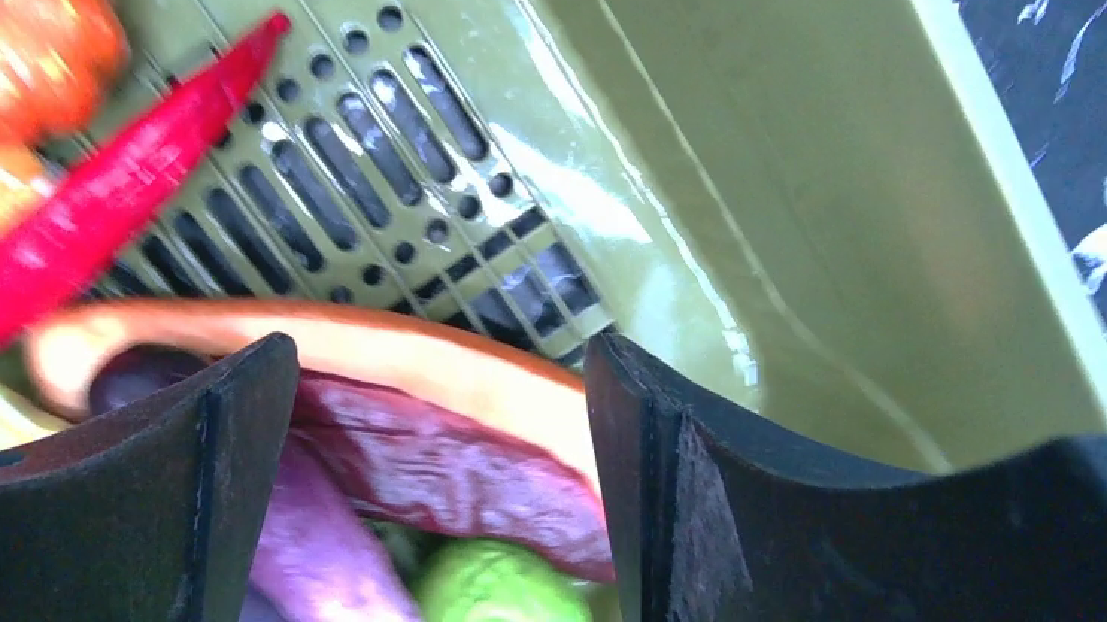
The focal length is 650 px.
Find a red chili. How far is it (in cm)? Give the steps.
Pixel: (41, 263)
Edges: (92, 155), (149, 219)
Size in the image = √((149 − 92)² + (219 − 155)²) = 86 px
Physical size ≈ 2.6 cm
Depth = focal length × physical size / size in the image = 650 × 2.6 / 86 = 19.7 cm
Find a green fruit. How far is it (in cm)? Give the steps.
Pixel: (490, 583)
Edges: (419, 580), (570, 580)
Size in the image = 570 − 419 = 151 px
Physical size ≈ 5.8 cm
Depth = focal length × physical size / size in the image = 650 × 5.8 / 151 = 25.0 cm
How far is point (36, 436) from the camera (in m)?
0.206
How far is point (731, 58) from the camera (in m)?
0.173
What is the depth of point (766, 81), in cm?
16.6
